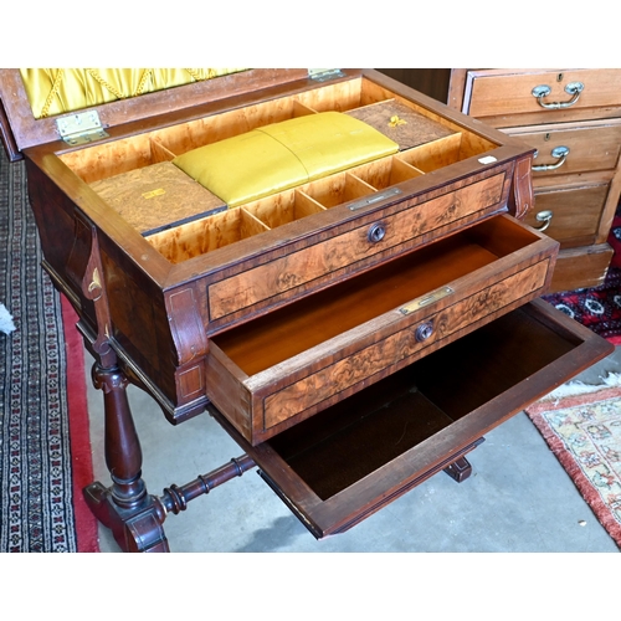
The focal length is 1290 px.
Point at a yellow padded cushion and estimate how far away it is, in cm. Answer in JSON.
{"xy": [285, 157], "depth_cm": 146.2}
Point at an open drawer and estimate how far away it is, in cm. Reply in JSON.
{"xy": [421, 416], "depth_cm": 161.1}
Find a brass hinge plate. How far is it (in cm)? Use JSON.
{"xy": [81, 128], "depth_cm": 147.9}
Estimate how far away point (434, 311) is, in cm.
139.1
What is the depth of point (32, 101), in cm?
144.8
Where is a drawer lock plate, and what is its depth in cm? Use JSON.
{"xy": [426, 299], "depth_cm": 138.3}
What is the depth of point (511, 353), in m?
1.558
